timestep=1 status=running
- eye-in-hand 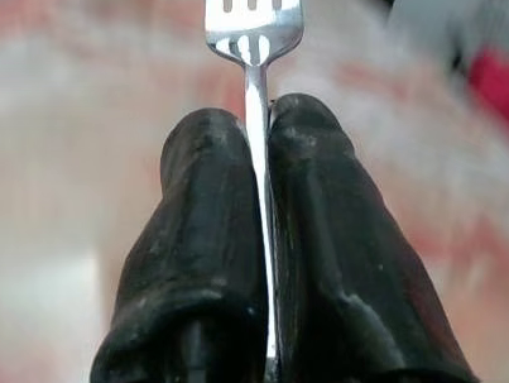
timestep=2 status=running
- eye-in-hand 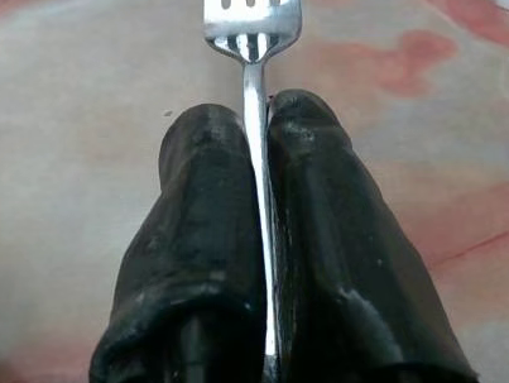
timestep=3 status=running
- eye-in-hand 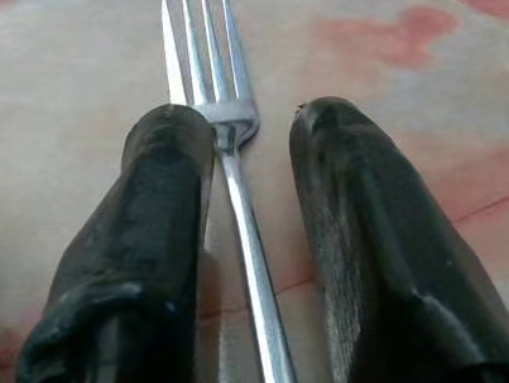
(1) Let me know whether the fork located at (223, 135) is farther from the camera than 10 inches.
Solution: no
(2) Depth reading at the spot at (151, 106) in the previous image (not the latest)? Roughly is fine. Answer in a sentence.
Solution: That's 6 inches.
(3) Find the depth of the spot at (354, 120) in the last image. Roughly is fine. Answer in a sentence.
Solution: I'd say 4 inches.
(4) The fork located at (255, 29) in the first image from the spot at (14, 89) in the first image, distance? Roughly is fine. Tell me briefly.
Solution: approx 7 inches
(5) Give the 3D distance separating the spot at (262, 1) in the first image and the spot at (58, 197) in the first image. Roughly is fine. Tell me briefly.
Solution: Somewhere around 5 inches.
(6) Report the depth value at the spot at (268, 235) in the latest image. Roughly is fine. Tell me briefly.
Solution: Estimated at 4 inches.
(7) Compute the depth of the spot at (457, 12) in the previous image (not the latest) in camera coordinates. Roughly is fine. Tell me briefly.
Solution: About 7 inches from the camera.
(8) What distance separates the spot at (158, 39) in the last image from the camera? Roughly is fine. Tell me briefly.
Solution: Depth: 6 inches.
